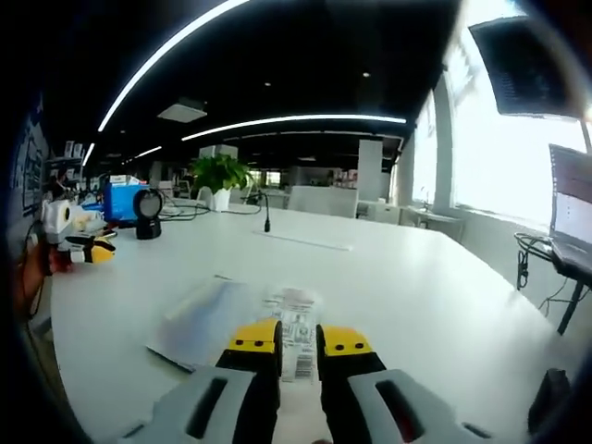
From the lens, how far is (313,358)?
5.50 inches

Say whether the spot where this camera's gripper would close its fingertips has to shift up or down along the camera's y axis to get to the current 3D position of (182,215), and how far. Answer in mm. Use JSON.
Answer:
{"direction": "up", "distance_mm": 115}

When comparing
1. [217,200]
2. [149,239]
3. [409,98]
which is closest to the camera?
[149,239]

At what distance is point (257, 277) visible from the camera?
11.58 inches

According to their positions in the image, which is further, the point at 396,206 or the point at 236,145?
the point at 236,145

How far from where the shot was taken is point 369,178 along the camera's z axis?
16.210 feet

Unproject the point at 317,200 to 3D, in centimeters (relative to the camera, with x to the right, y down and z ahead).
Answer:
(7.0, -17.6, 123.2)

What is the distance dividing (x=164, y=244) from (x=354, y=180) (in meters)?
5.149

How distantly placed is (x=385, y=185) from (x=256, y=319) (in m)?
5.639

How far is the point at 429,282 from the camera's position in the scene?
0.289 meters

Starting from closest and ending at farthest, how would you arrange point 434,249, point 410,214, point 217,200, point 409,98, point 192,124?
1. point 434,249
2. point 217,200
3. point 410,214
4. point 409,98
5. point 192,124

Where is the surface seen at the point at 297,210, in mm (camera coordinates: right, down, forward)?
(-60, -114, 1263)

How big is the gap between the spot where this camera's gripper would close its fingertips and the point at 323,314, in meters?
0.098

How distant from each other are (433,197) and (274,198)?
322.9 centimetres

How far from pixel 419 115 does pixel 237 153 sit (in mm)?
4853

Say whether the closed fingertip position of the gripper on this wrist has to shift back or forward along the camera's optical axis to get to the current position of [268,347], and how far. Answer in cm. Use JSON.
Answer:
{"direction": "back", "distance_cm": 5.2}

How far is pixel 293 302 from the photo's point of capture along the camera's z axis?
221mm

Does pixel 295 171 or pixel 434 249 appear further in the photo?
pixel 295 171

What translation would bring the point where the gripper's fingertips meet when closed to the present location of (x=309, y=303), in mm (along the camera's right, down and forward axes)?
(-8, 36, 97)

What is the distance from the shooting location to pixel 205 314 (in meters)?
0.173

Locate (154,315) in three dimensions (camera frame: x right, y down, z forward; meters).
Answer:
(-0.173, 0.100, 0.157)

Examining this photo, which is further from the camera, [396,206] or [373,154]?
[373,154]

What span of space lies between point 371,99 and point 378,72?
79.9 cm

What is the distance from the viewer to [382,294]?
261 mm

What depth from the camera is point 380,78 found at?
218.1cm

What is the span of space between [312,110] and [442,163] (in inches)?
110.04

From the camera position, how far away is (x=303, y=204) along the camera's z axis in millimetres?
1260
